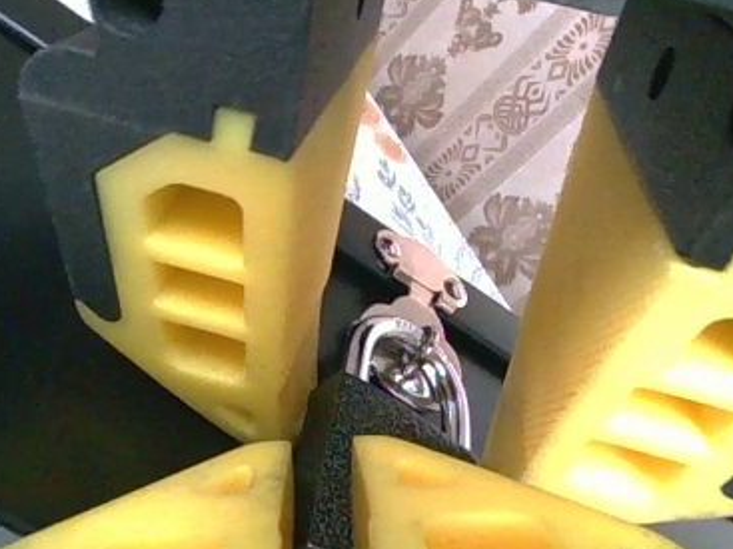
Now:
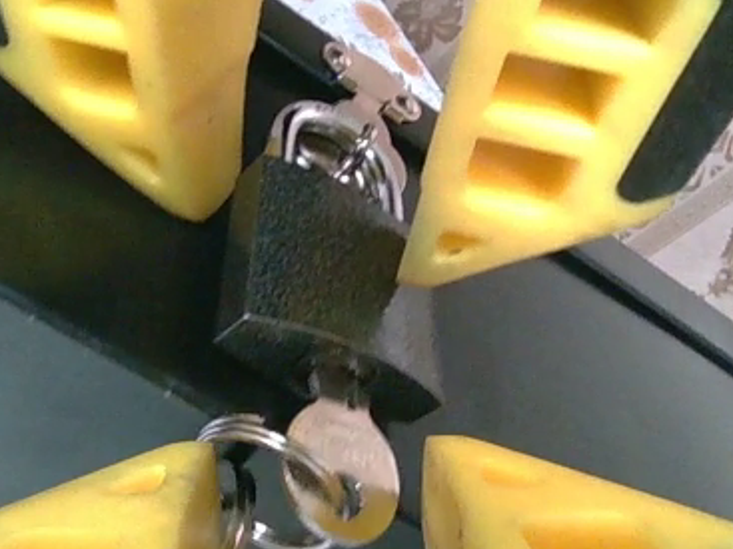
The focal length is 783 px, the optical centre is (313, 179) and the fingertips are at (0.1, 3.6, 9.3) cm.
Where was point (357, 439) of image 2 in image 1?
out of view
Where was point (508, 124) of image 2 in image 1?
[626, 435]
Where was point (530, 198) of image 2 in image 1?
[634, 482]
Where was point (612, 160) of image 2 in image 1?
[721, 469]
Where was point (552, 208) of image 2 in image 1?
[654, 493]
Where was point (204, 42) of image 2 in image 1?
[304, 310]
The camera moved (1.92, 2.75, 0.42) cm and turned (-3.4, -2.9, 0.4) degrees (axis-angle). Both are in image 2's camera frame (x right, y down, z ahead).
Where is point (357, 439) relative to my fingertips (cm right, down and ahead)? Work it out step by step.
Same point in image 1: out of view, so can't triangulate
Depth by eye: about 9.2 cm
Right of the camera = (x - centre x) * depth / focal length = (357 - 313) * 9.2 / 783 = 0.5 cm
Down from the camera = (y - centre y) * depth / focal length = (439 - 179) * 9.2 / 783 = 3.1 cm
From the fingertips = (right, down, depth) - fingertips = (0.5, 3.1, 9.2) - (0.1, 3.6, 9.3) = (0.4, -0.5, -0.1) cm
Between the fingers? yes
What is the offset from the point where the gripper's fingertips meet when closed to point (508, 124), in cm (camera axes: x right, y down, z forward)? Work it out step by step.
Same point in image 1: (626, 435)
Lens distortion: small
Without the rotation = (626, 435) rotated by (3.4, 2.9, -0.4) degrees = (669, 387)
Disparity in y = 387 - 124 = 263 px
Pixels from centre = 387 - 179 = 208 px
Depth = (focal length * move down - pixels from centre * move ahead) / disparity = (783 * 2.75 - 208 * 0.42) / 263 = (2153.25 - 87.36) / 263 = 2065.89 / 263 = 7.9 cm
Right of the camera = (x - centre x) * depth / focal length = (508 - 313) * 7.9 / 783 = 2.0 cm
Down from the camera = (y - centre y) * depth / focal length = (124 - 179) * 7.9 / 783 = -0.6 cm
From the fingertips = (right, down, depth) - fingertips = (2.0, -0.6, 7.9) - (0.1, 3.6, 9.3) = (1.9, -4.2, -1.4) cm
Between the fingers? no
